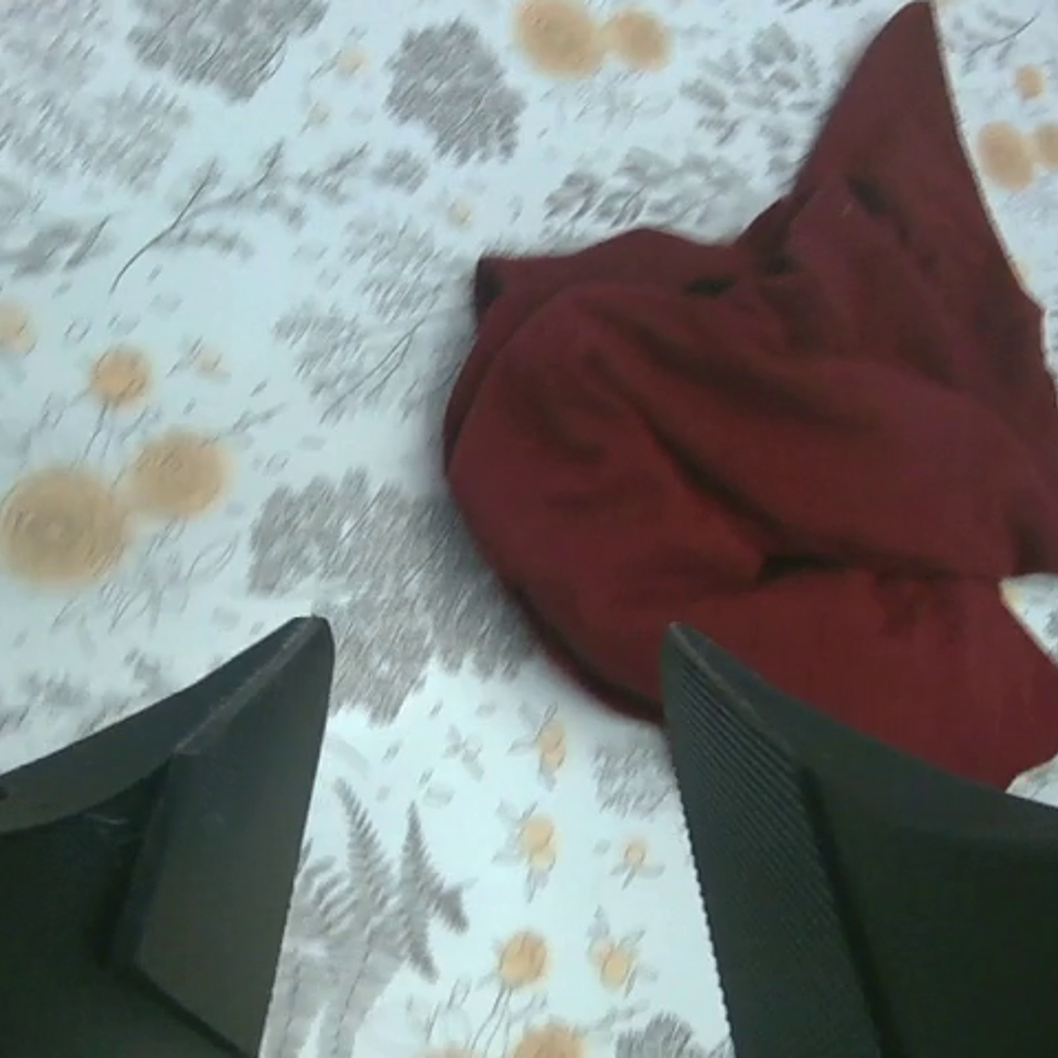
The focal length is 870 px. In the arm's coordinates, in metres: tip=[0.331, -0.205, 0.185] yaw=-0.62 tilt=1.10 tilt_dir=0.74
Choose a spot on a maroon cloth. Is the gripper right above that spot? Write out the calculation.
Maroon cloth: pixel (785, 441)
Spot straight below the gripper: (315, 668)
Error right in the picture ≈ 0.149 m
Error up in the picture ≈ 0.079 m
Picture right, in the arm's axes = (cos(yaw), sin(yaw)) = (cos(-0.62), sin(-0.62)) = (0.814, -0.581)
Picture up, in the arm's axes = (-sin(yaw), cos(yaw)) = (0.581, 0.814)
Move = error right × picture right + error up × picture up = 0.149 × (0.814, -0.581) + 0.079 × (0.581, 0.814) = (0.167, -0.022) m
Target = tip + move = (0.331, -0.205) + (0.167, -0.022) = (0.498, -0.227) m
Distance to move = √(0.167² + (-0.022)²) = 0.168 m
Lined up (within 0.02 m)? 0.168 ≥ 0.02, so no
